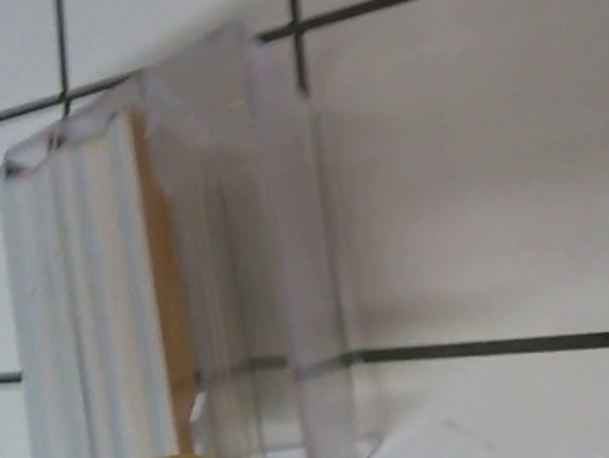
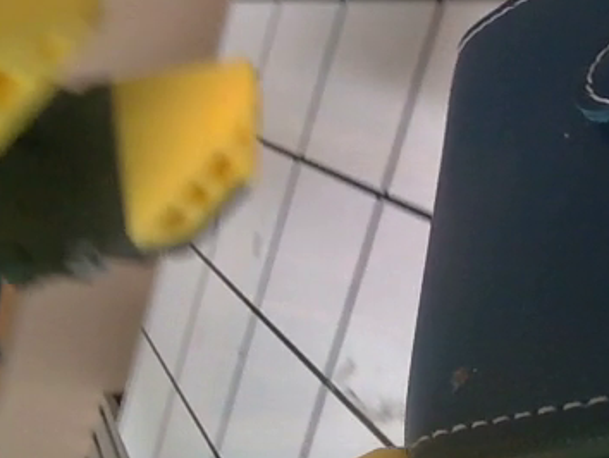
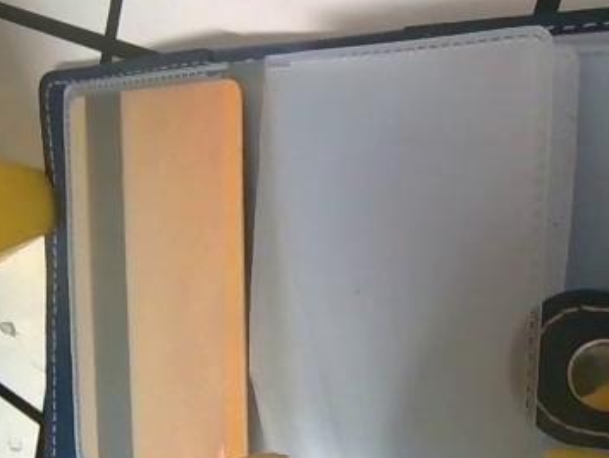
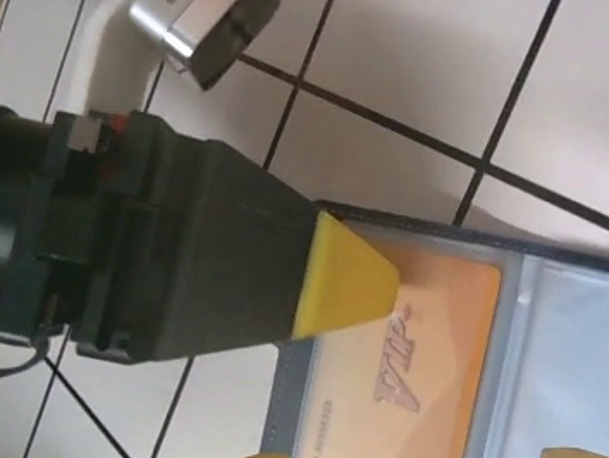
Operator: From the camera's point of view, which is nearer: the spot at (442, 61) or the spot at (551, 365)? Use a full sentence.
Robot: In the comparison between the spot at (442, 61) and the spot at (551, 365), the closer to the camera is the spot at (551, 365).
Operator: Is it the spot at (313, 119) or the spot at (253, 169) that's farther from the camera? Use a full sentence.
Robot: Checking the spot at (313, 119) against the spot at (253, 169), the farther from the camera turns out to be the spot at (313, 119).
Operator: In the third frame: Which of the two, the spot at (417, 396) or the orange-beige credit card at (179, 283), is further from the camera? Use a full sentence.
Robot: Of the spot at (417, 396) and the orange-beige credit card at (179, 283), the one with the larger depth is the orange-beige credit card at (179, 283).
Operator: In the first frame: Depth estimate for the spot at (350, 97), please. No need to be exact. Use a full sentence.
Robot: Relative to the camera, the spot at (350, 97) sits at a depth of 8 in.
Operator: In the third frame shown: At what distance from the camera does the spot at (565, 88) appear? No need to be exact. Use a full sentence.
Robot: In camera coordinates, the spot at (565, 88) has a depth of 3 in.
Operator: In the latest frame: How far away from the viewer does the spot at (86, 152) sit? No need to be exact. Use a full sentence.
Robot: The distance between the camera and the spot at (86, 152) comes out to 7 in.
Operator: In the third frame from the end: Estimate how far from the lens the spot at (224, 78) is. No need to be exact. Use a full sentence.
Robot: The picture puts the spot at (224, 78) at a depth of 8 in.
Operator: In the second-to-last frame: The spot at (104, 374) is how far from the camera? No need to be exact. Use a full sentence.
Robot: The distance between the camera and the spot at (104, 374) comes out to 6 in.
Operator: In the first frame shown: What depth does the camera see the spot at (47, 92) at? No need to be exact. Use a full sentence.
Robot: The spot at (47, 92) sits 10 in from the camera.
